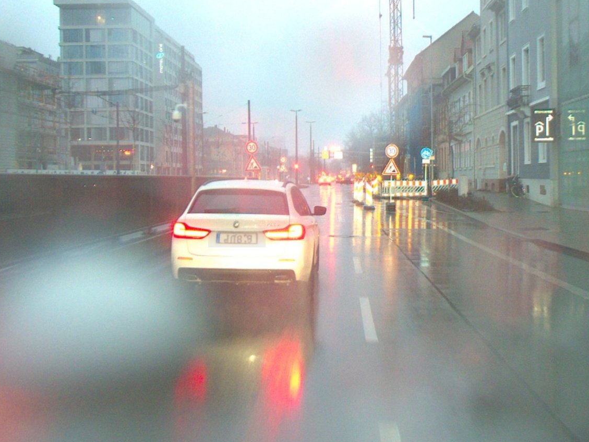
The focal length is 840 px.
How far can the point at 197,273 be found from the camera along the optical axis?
31.7 feet

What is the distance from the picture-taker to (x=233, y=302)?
9632 millimetres

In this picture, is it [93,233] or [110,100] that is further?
[110,100]

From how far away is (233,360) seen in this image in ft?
31.3

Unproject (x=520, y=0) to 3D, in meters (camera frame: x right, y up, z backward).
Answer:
(12.37, 11.49, -45.05)

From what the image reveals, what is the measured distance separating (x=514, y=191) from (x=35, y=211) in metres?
38.5

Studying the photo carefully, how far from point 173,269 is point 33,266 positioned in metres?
1.50

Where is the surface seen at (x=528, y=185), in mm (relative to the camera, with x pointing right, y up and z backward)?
(12531, 1798, -44545)

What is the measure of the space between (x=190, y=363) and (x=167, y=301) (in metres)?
0.72

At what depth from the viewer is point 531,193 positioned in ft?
143

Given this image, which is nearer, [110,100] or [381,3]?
[381,3]

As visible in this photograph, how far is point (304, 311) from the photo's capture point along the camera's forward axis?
31.5 feet

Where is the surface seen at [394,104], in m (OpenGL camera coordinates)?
(5.81, 6.46, -48.50)

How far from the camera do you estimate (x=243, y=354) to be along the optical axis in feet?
31.5

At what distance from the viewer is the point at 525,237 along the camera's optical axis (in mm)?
23278

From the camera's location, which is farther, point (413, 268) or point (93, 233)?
point (413, 268)

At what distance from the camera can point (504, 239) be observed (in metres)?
52.5

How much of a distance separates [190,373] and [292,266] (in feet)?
5.25

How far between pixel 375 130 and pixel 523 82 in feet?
34.3

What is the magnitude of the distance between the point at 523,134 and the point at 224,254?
125 ft

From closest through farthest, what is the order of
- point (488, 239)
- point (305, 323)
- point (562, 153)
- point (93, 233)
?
point (305, 323), point (93, 233), point (562, 153), point (488, 239)

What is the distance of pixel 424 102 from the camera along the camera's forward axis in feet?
128

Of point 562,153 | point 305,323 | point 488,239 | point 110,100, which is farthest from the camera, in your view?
point 110,100
